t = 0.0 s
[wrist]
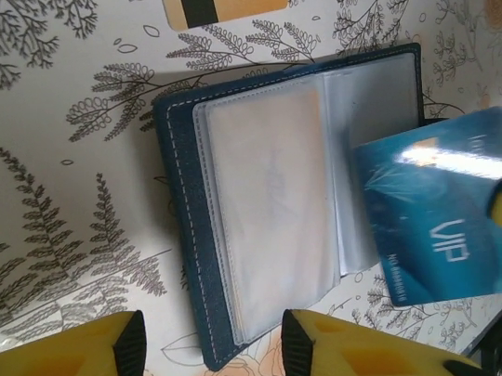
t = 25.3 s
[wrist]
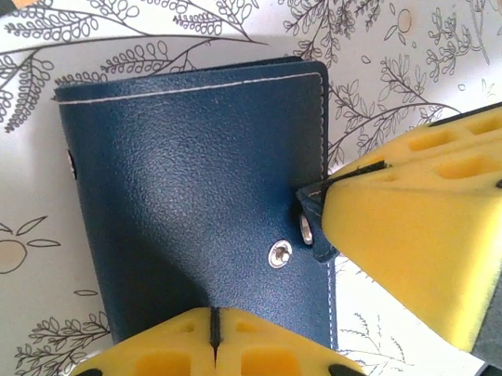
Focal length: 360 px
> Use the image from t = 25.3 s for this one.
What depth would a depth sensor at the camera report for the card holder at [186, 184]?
The depth is 3.3 in.
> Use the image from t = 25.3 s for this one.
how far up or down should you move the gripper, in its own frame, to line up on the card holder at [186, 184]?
Approximately 1.5 in up.
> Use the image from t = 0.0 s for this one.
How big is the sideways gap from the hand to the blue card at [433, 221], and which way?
Close to 3.7 in to the right.
